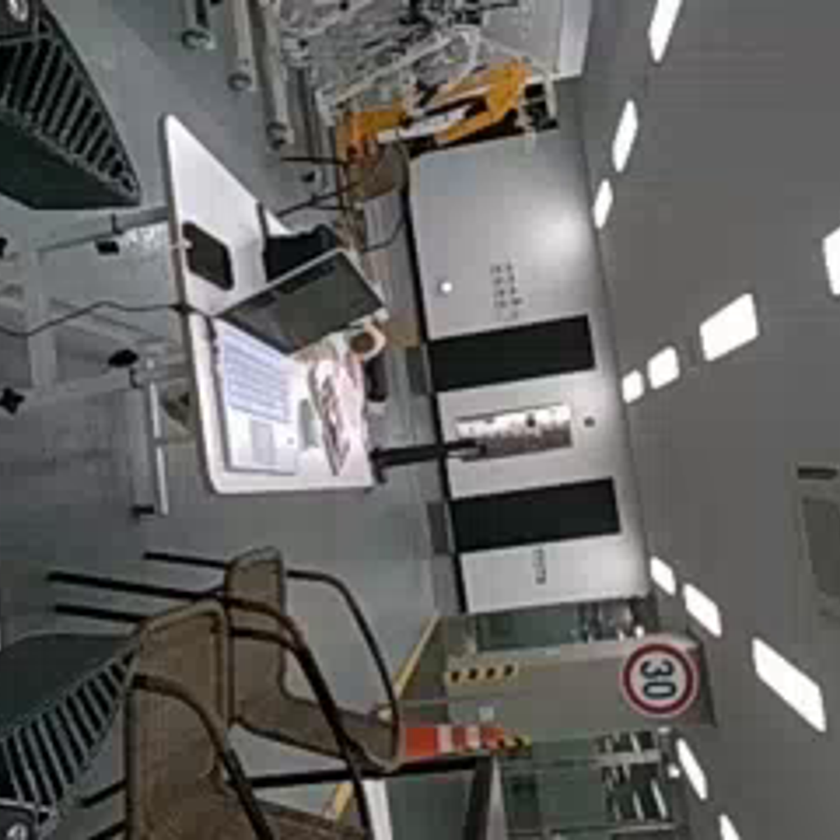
Can the hand, opened 2.9 feet, get around the red-rimmed round sign? Answer in JSON. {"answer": true}
